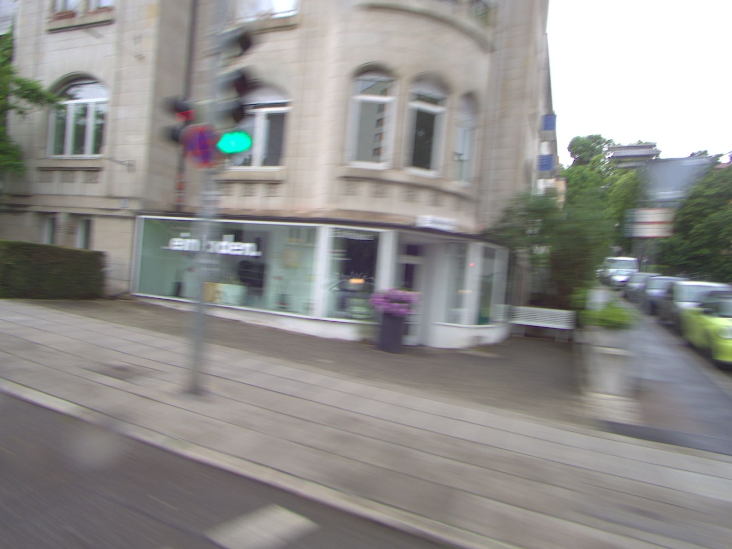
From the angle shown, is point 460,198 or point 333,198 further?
point 460,198

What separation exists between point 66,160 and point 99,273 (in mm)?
4177

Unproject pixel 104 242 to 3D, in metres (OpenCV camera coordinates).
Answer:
(-6.48, -0.75, 11.22)

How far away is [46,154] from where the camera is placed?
12503 millimetres

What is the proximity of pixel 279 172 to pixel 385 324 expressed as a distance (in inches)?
198

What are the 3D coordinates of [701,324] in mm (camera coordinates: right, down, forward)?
(7293, 1049, 9762)

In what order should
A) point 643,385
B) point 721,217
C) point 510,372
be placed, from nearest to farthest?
1. point 643,385
2. point 510,372
3. point 721,217

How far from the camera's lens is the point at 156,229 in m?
11.2

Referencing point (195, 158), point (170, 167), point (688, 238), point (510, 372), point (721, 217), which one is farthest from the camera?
point (688, 238)

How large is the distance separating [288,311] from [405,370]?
383cm

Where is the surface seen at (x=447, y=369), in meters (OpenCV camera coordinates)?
(1.40, 1.56, 7.65)

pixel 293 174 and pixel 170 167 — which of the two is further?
pixel 170 167

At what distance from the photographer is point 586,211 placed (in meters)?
11.3

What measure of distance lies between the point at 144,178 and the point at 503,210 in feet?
32.6

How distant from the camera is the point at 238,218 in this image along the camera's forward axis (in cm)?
1126

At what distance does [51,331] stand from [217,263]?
4822mm

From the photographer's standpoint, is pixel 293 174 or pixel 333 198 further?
pixel 293 174

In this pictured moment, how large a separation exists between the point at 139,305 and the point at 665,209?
10675 millimetres

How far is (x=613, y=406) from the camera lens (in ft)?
19.9

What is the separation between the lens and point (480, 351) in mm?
10042

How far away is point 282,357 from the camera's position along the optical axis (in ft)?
23.1

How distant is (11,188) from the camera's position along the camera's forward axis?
1275 centimetres

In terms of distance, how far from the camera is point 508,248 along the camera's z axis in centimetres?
1155
